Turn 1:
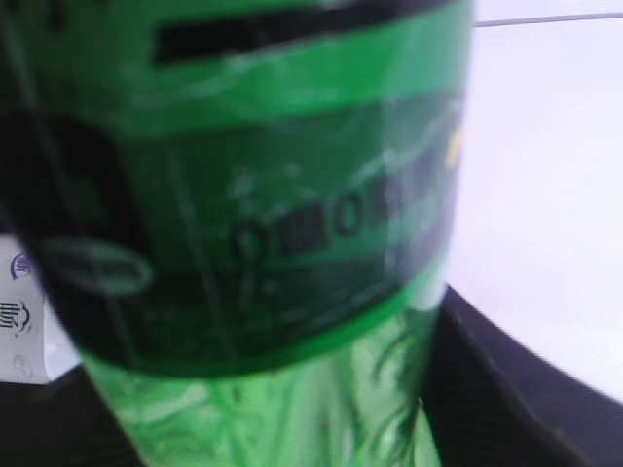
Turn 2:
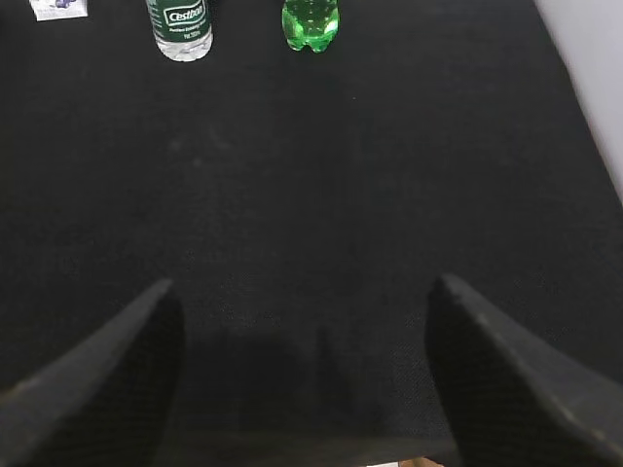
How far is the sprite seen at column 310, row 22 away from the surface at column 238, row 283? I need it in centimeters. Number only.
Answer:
26.4
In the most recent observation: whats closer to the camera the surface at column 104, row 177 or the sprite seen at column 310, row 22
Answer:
surface at column 104, row 177
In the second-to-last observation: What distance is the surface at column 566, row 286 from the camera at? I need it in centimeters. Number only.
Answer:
36.2
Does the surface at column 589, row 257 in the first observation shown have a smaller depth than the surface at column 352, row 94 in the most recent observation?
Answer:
yes
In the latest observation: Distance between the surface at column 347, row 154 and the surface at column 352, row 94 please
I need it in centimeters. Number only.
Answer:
7.7
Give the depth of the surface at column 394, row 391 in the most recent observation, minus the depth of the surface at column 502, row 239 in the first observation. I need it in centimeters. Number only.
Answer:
-5.6
